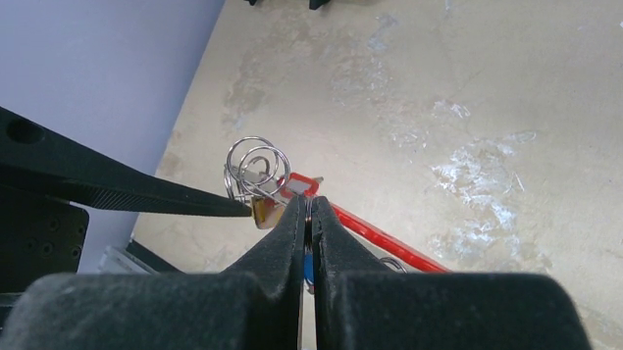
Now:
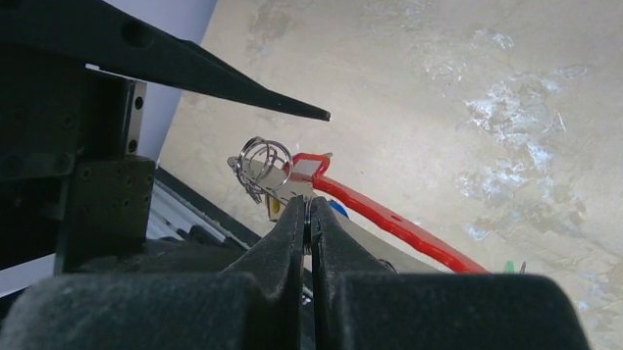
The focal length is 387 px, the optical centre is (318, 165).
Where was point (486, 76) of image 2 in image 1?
[448, 143]
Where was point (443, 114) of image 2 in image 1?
[412, 179]
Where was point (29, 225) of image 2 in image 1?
moved
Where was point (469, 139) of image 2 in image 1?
[438, 202]
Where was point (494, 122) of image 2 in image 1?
[460, 184]
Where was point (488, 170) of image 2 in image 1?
[458, 231]
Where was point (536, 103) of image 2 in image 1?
[495, 166]
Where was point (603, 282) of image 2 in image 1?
hidden
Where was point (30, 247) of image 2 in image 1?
moved
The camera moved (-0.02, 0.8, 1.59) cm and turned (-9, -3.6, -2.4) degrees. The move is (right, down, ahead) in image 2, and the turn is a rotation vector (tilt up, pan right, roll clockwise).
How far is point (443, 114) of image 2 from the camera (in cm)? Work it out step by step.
Same point in image 1: (412, 179)
Lens distortion: small
Without the rotation = (412, 179) rotated by (9, 3.6, 2.4) degrees = (439, 122)
Disparity in y = 122 - 114 = 8 px, too small to triangulate
Depth by eye ≈ 44.4 cm
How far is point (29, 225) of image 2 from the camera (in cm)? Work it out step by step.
Same point in image 1: it moved, so can't triangulate
Depth by eye ≈ 14.0 cm
